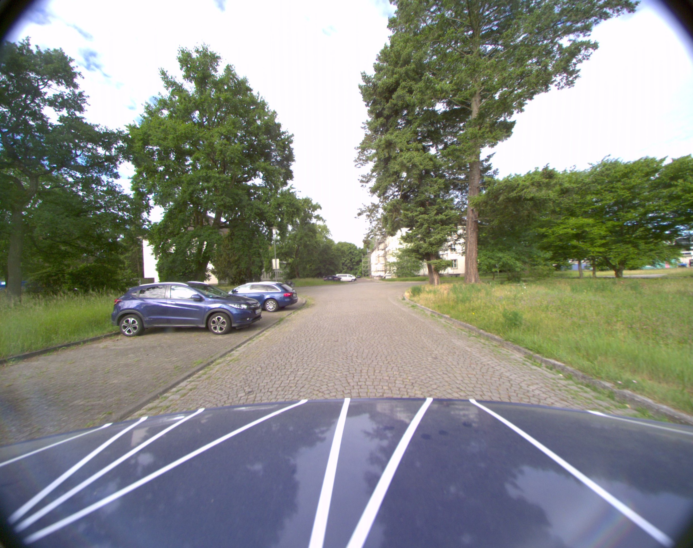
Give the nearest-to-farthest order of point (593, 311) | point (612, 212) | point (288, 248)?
point (593, 311), point (612, 212), point (288, 248)

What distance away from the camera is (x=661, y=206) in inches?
736

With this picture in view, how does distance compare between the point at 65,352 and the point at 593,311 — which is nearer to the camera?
the point at 65,352

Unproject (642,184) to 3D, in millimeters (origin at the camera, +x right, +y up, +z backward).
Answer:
(22786, 7144, -18832)

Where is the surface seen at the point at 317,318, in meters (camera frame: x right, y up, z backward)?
(-1.25, -1.70, -9.93)

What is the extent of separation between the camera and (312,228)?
61887 millimetres

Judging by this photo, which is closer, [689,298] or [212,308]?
[212,308]

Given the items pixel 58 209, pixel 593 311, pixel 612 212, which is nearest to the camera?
pixel 593 311

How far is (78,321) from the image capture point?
23.8 feet

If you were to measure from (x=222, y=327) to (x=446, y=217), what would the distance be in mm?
16600

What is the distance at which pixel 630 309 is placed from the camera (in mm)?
6860

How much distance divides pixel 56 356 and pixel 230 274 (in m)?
42.0

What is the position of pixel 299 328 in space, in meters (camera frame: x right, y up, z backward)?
(-1.64, -1.74, -8.22)

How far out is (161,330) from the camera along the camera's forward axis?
710cm

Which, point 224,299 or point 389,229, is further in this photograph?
point 389,229

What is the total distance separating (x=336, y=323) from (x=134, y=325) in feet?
19.7

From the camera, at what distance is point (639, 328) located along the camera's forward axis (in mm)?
5349

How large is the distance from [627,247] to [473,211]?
50.5ft

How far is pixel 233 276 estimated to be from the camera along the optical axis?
4506cm

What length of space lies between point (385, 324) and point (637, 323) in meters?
6.03

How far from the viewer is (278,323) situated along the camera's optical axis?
31.1 ft

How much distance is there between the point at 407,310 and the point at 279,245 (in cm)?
5161

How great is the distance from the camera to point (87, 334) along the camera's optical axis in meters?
7.16
